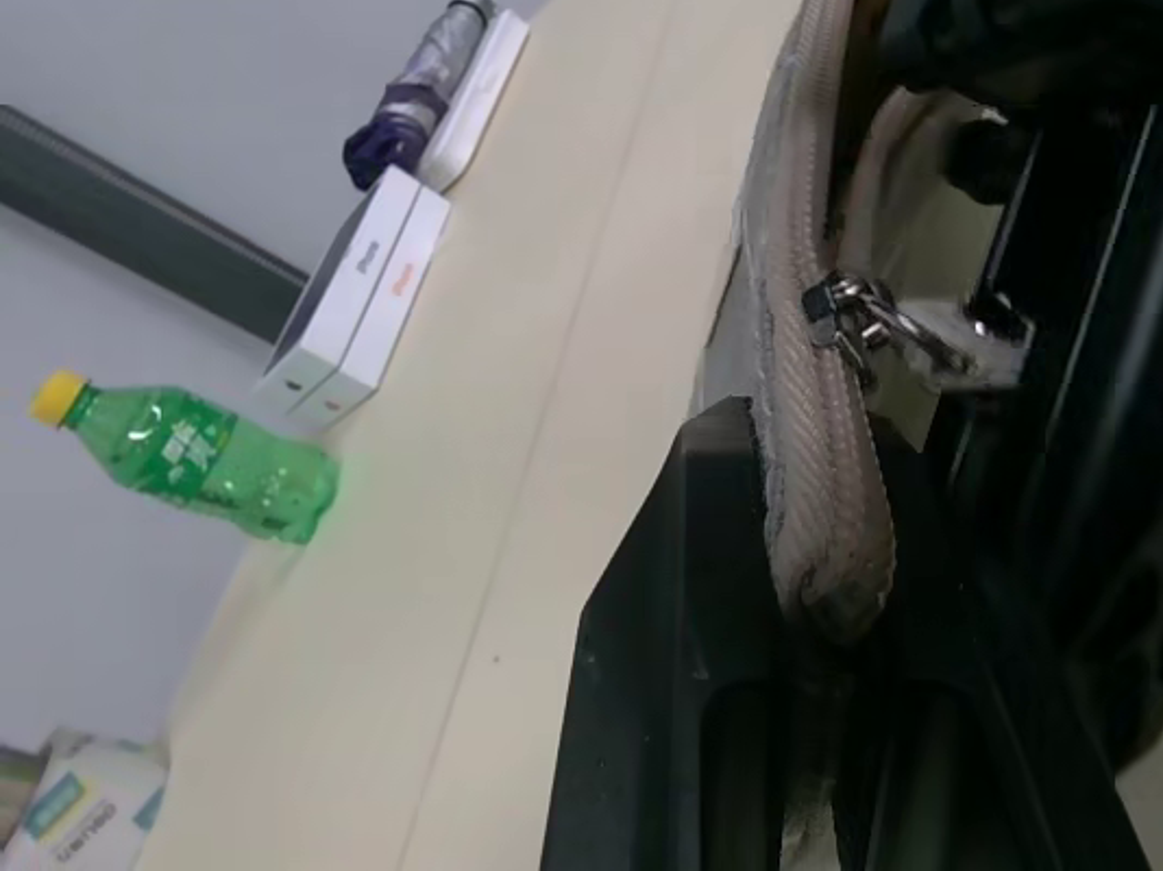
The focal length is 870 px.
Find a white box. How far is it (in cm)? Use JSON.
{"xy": [360, 308], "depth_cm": 54.6}
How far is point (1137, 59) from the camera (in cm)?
7.0
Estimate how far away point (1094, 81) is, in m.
0.074
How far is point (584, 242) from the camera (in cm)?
40.5
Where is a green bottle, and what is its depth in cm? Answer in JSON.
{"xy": [184, 458], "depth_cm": 44.8}
